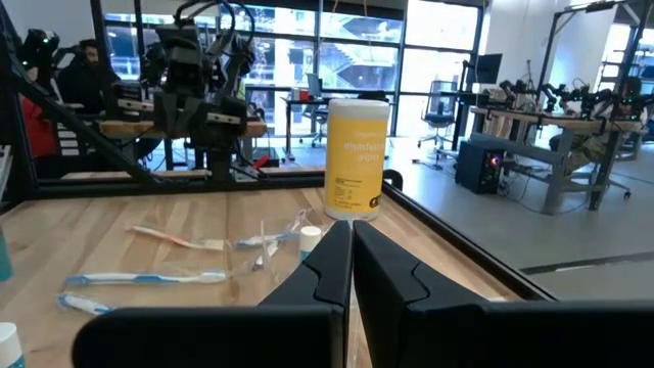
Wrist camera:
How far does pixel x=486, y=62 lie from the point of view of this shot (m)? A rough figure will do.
Depth: 3.71 m.

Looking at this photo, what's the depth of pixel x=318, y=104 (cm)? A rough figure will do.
It's about 439 cm away.

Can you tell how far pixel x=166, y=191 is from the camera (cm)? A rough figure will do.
70 cm.

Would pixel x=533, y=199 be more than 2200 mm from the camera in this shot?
yes

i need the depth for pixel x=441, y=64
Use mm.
It's roughly 4920 mm from the lens.

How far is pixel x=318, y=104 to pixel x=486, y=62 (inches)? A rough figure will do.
Around 81 in.

